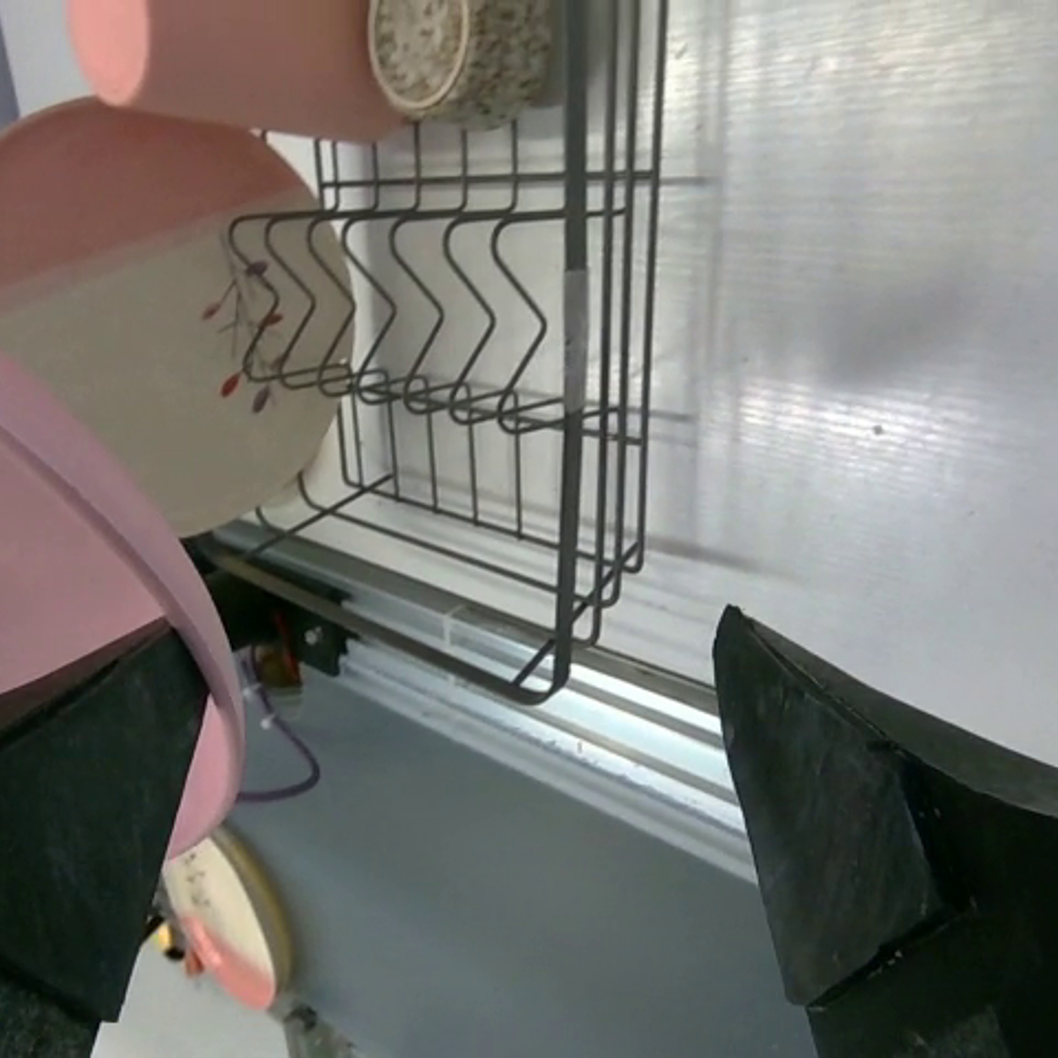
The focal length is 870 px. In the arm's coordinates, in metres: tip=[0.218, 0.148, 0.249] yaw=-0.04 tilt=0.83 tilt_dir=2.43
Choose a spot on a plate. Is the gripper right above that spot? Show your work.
Plate: pixel (87, 243)
Spot straight below the gripper: (910, 382)
Gap right in the image ≈ -0.310 m
Gap up in the image ≈ 0.042 m
Image right, in the arm's axes = (cos(yaw), sin(yaw)) = (cos(-0.04), sin(-0.04)) = (0.999, -0.040)
Image up, in the arm's axes = (-sin(yaw), cos(yaw)) = (0.040, 0.999)
Move = gap right * image right + gap up * image up = -0.310 * (0.999, -0.040) + 0.042 * (0.040, 0.999) = (-0.308, 0.054) m
Goal = tip + move = (0.218, 0.148) + (-0.308, 0.054) = (-0.090, 0.202) m
Length of the move = sqrt((-0.308)^2 + 0.054^2) = 0.313 m
Lined up (within 0.02 m)? 0.313 >= 0.02, so no
